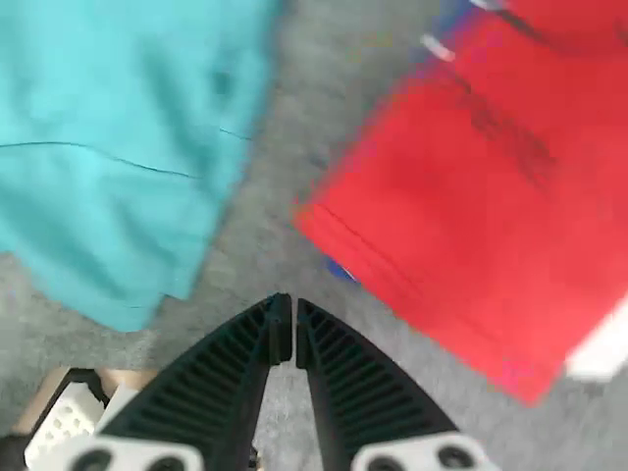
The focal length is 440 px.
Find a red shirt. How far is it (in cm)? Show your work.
Position in the image: (471, 196)
Opposite edges: (461, 25), (461, 358)
Span in pixels = 358 - 25 = 333 px
Physical span ≈ 13.5 cm
Depth = focal length · physical span / span in pixels = 440 · 13.5 / 333 = 17.8 cm
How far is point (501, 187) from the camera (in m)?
0.174
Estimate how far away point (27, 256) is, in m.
0.233
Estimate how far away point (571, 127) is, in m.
0.169
